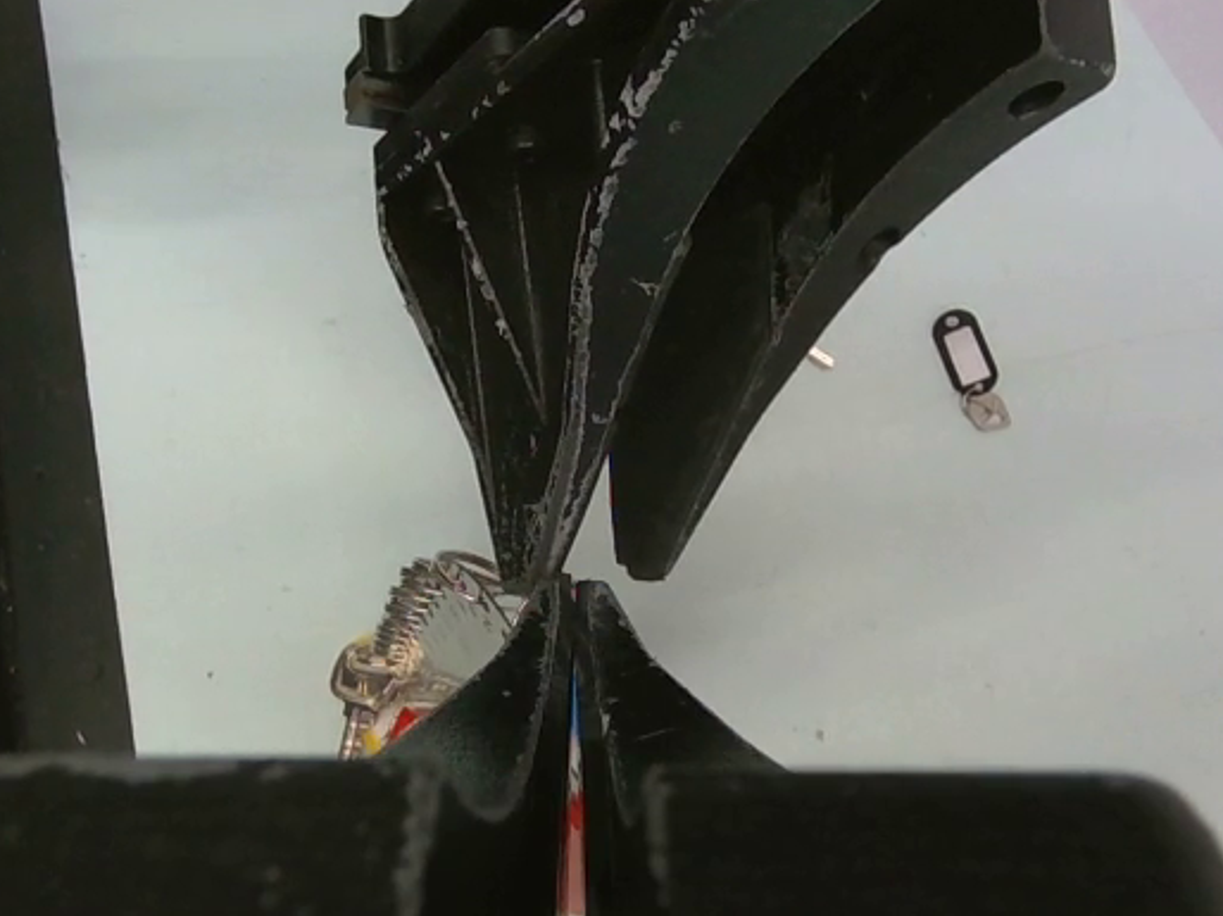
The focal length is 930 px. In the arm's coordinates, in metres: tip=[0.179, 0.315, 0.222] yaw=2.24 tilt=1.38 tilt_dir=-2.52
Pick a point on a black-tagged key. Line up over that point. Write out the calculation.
Black-tagged key: at (967, 360)
Where the gripper would land: (434, 810)
Error right in the image ≈ 0.247 m
Error up in the image ≈ 0.224 m
Image right, in the arm's axes = (cos(yaw), sin(yaw)) = (cos(2.24), sin(2.24)) = (-0.620, 0.784)
Image up, in the arm's axes = (-sin(yaw), cos(yaw)) = (-0.784, -0.620)
Move = error right * image right + error up * image up = 0.247 * (-0.620, 0.784) + 0.224 * (-0.784, -0.620) = (-0.329, 0.055) m
New position = tip + move = (0.179, 0.315) + (-0.329, 0.055) = (-0.150, 0.370) m
Length of the move = sqrt((-0.329)^2 + 0.055^2) = 0.334 m
Already lined up (within 0.02 m)? 0.334 >= 0.02, so no
